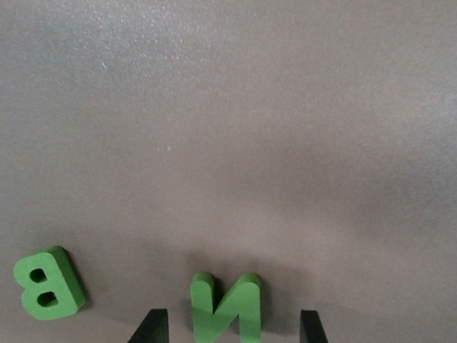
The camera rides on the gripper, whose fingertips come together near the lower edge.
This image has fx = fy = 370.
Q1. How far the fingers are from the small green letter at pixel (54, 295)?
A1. 0.086 m

